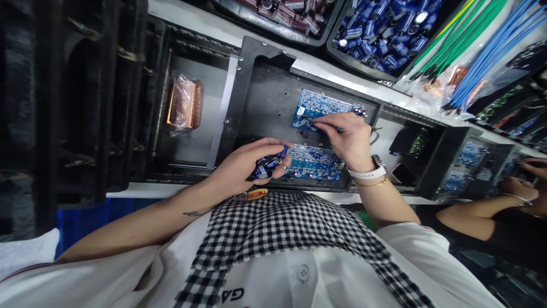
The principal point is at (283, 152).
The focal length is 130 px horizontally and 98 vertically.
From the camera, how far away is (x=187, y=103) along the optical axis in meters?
0.275

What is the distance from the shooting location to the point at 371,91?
0.948ft

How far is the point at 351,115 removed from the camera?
9.19 inches

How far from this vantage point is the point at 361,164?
23.0 centimetres

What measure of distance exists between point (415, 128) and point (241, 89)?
574 millimetres

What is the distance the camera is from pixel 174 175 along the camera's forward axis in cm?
26.4

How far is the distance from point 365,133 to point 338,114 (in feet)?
0.204

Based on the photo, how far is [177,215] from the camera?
167mm

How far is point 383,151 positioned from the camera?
50.4 centimetres

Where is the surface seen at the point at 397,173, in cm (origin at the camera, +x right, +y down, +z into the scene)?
(47.0, 11.3, 55.3)

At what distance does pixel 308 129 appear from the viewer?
0.271m

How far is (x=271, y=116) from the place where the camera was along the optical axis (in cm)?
24.6

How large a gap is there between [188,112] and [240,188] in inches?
9.66

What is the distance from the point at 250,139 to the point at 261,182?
10.9cm

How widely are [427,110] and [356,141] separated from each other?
0.997ft

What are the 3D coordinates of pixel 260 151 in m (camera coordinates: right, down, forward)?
(-0.030, -0.002, 0.175)

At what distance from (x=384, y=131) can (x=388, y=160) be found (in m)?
0.153

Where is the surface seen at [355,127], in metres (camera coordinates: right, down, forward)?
(0.108, -0.050, 0.202)
